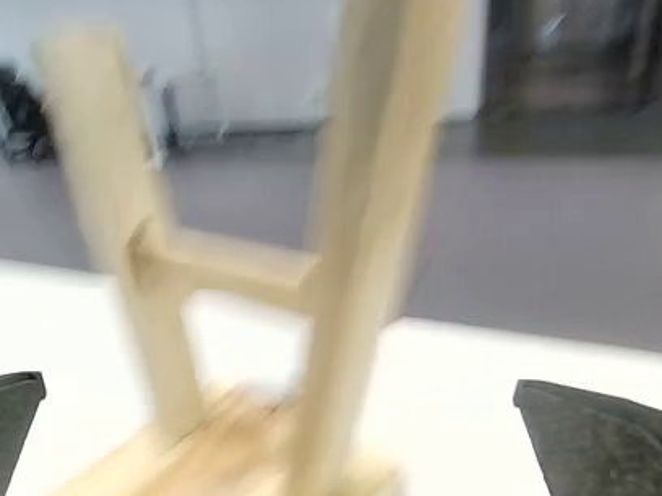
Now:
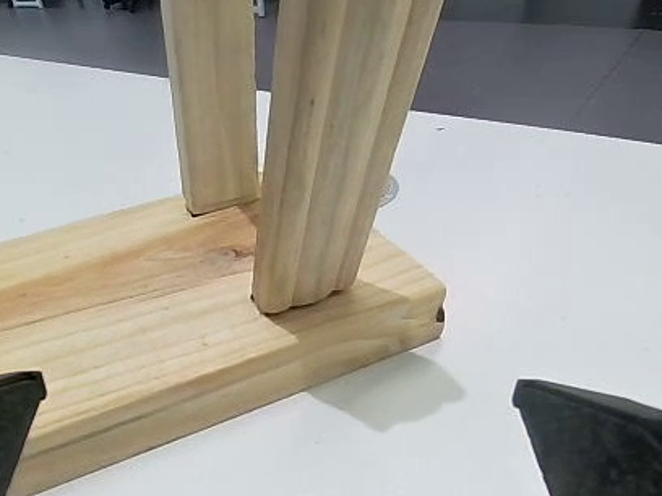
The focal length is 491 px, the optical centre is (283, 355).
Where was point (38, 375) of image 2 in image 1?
on the gripper
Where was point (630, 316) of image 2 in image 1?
out of view
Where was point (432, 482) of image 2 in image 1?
out of view
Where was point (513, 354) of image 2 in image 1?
out of view
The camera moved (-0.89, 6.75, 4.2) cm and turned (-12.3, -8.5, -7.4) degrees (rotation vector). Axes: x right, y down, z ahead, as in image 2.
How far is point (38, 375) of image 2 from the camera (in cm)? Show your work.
Same point in image 1: it moves with the camera, so can't triangulate
Estimated depth ≈ 9.7 cm
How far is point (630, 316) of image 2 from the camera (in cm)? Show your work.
Same point in image 1: out of view, so can't triangulate
Estimated depth ≈ 20.0 cm
